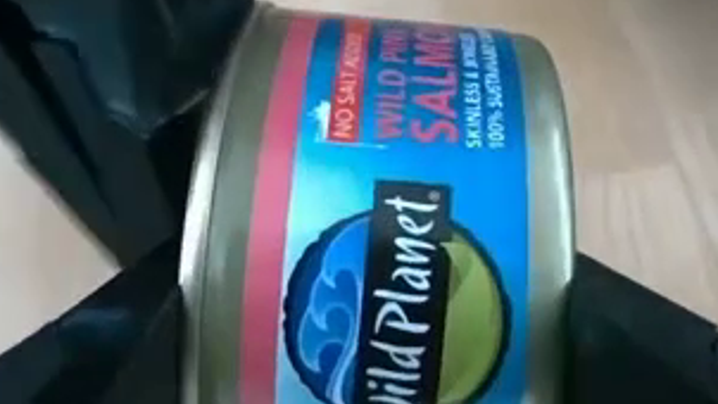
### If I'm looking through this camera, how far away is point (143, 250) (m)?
0.118 metres

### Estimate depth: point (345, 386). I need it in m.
0.084 metres

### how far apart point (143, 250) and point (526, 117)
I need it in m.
0.061 metres

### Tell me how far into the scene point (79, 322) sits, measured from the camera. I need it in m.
0.073 metres

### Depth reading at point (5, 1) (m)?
0.100 metres

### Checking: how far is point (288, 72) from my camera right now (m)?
0.090 metres

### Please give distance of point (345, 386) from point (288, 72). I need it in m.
0.036 metres

